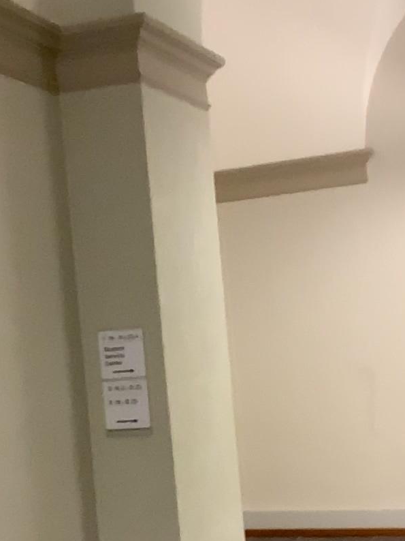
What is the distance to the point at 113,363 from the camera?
4450mm

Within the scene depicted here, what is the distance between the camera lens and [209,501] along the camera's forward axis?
15.8 ft

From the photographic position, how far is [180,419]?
4657 mm

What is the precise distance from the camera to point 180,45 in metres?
4.73

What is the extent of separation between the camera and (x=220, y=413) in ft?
16.2

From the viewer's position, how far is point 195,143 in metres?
4.93

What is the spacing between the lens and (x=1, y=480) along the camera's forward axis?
152 inches

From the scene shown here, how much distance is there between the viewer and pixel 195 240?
16.3 ft

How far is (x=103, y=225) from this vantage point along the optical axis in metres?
4.50
